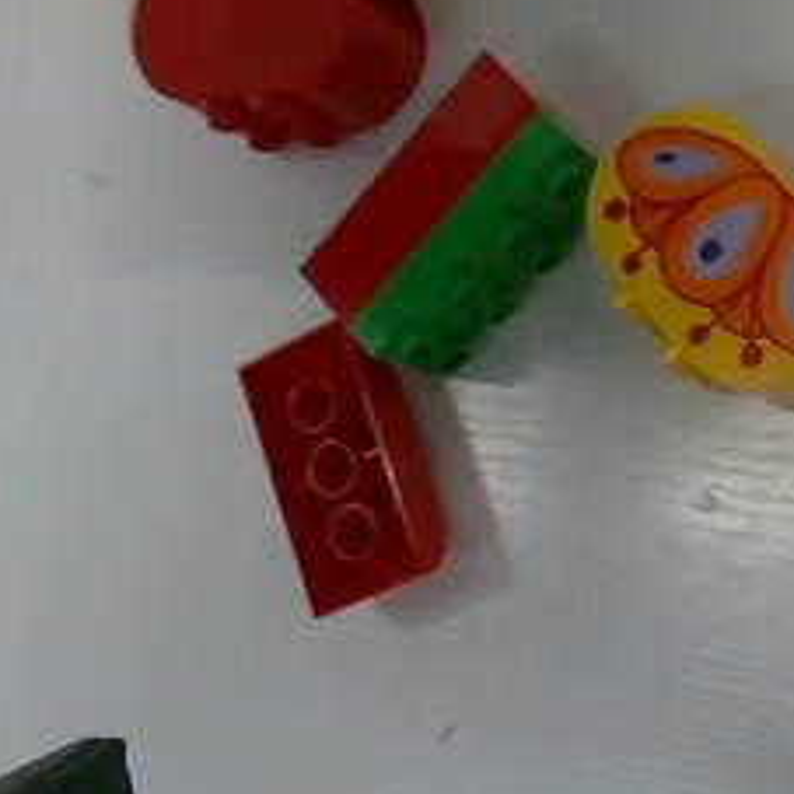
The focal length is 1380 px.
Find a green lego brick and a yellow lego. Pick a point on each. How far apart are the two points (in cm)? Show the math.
Green lego brick: at (515, 222), depth ≈ 29.2 cm
Yellow lego: at (757, 292), depth ≈ 26.7 cm
Difference across the image ≈ 5.2 cm
Depth difference = 29.2 - 26.7 = 2.5 cm
Straight-line distance = √(difference across the image² + depth difference²) = √(5.2² + 2.5²) = 5.8 cm
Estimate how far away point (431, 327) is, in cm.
30.4
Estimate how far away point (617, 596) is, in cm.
31.2
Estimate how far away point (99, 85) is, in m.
0.37
